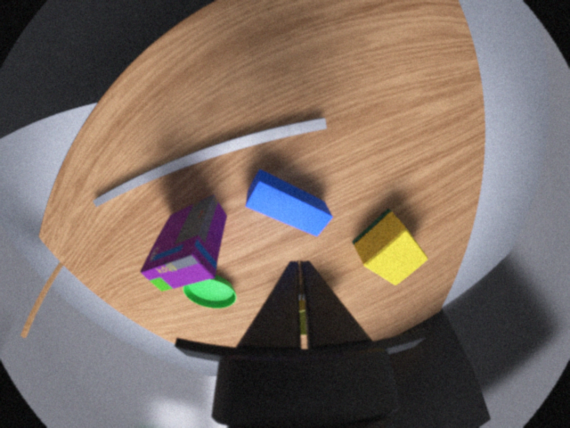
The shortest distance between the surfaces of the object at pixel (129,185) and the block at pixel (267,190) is 23 mm.
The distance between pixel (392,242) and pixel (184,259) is 182 mm.
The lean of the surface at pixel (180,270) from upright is 90°.
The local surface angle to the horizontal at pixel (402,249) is 0°.
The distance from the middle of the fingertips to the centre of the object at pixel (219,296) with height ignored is 158 mm.
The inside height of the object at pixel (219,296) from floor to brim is 11 mm.
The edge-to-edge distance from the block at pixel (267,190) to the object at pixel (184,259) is 29 mm.
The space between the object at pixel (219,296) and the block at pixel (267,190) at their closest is 118 mm.
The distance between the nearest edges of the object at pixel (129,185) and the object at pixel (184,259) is 34 mm.
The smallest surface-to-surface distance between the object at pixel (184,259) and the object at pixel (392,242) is 142 mm.
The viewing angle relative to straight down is 35°.
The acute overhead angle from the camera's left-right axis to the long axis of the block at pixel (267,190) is 31°.
